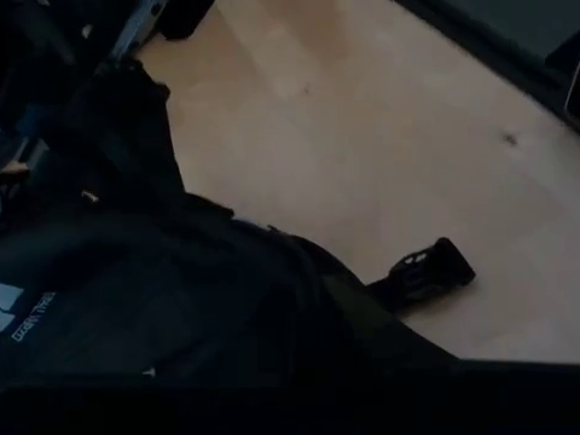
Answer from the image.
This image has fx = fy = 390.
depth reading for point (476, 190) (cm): 23.4
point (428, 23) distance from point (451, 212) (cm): 15.8
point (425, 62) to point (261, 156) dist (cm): 13.9
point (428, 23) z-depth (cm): 30.2
